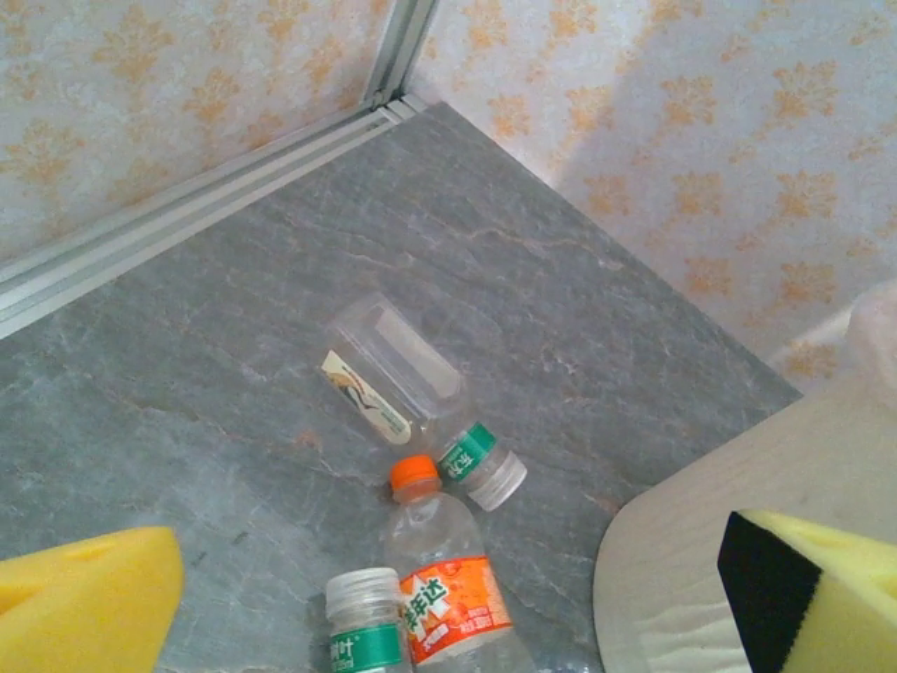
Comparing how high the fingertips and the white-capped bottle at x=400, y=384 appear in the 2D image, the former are lower.
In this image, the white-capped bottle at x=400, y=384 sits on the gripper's left.
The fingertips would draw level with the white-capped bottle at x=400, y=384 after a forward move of 0.236 metres.
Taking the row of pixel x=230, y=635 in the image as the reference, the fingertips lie above it.
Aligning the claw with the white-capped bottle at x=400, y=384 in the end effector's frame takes 0.031 metres to the left and 0.109 metres down.
